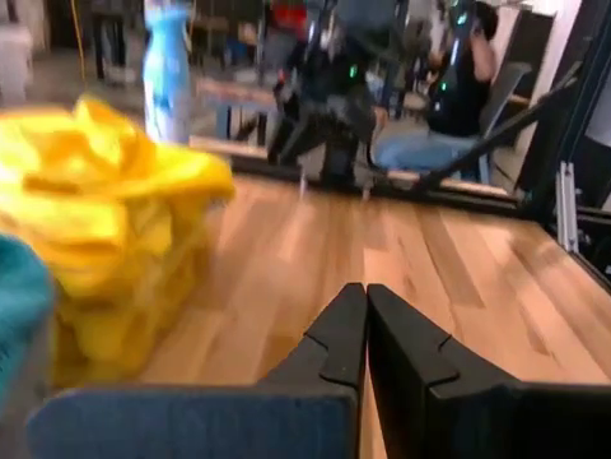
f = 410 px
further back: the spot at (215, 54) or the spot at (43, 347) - the spot at (215, 54)
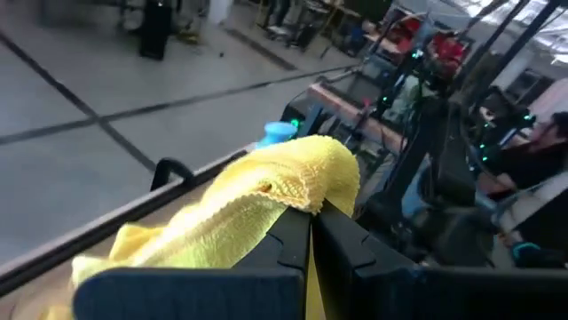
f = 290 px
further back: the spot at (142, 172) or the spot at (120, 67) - the spot at (120, 67)
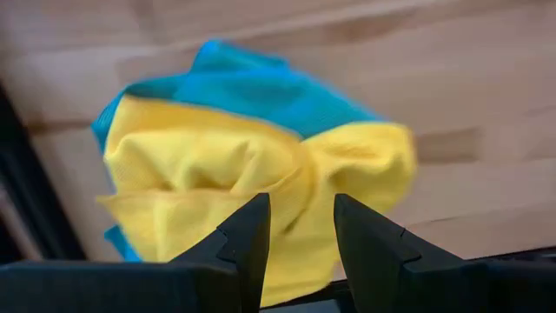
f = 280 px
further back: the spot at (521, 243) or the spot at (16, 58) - the spot at (521, 243)
